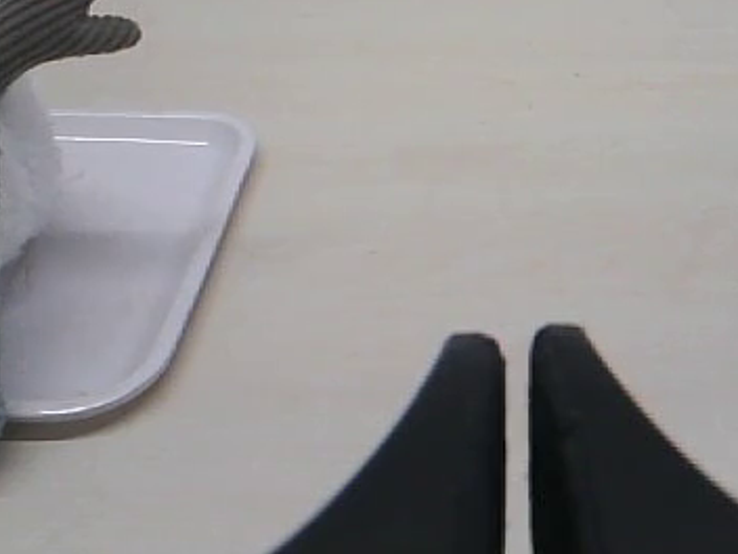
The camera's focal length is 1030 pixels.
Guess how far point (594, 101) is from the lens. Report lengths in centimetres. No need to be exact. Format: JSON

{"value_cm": 52}

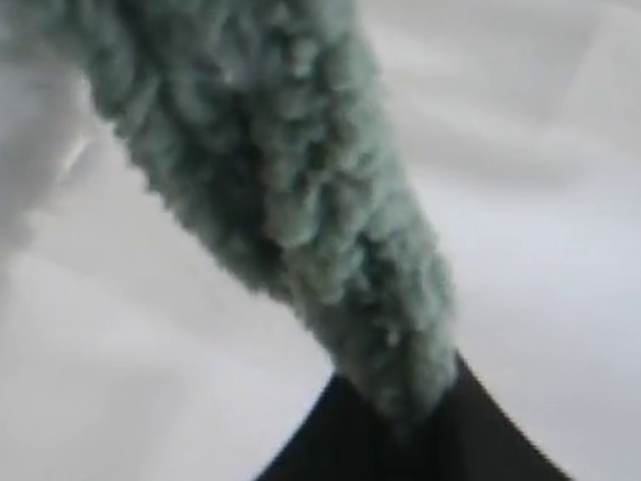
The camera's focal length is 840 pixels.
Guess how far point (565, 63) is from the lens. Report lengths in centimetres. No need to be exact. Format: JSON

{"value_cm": 47}

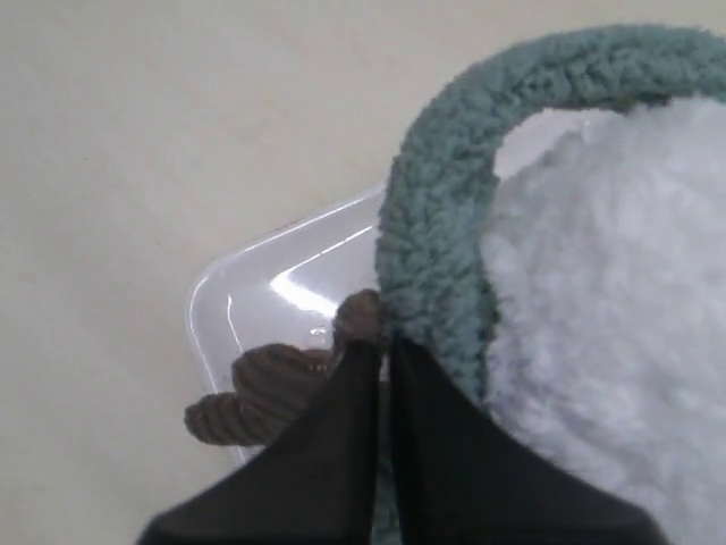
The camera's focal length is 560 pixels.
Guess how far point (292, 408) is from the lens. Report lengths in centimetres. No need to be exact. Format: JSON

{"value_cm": 13}

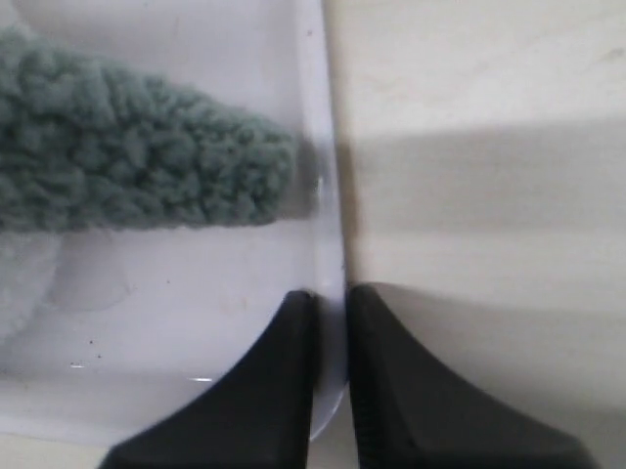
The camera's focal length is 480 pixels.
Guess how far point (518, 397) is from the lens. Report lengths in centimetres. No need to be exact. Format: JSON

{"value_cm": 10}

